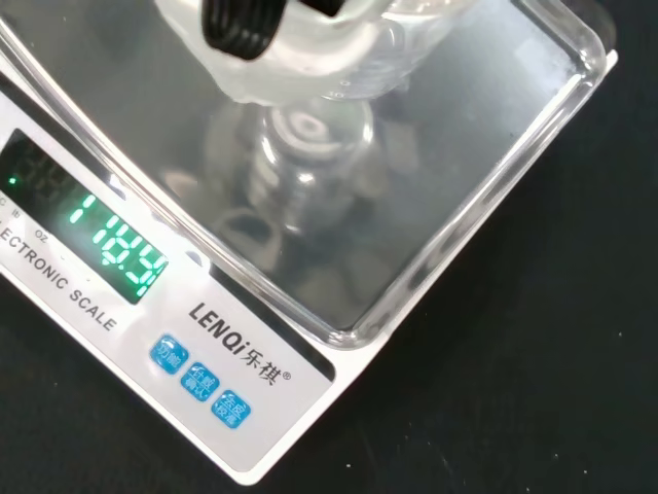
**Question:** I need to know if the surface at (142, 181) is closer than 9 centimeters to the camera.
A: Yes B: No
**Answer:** B

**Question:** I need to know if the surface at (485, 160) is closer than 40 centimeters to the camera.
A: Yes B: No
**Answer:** A

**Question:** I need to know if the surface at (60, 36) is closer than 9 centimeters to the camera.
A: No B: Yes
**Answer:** A

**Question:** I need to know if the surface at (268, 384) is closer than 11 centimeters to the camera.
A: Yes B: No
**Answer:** B

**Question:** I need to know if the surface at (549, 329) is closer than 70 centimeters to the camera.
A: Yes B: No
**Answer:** A

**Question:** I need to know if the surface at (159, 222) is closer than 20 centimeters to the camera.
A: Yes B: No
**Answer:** B

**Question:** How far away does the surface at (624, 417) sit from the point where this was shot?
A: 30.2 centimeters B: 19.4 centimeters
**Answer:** A

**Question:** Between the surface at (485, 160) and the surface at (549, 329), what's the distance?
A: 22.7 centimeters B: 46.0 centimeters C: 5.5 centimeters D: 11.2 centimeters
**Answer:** D

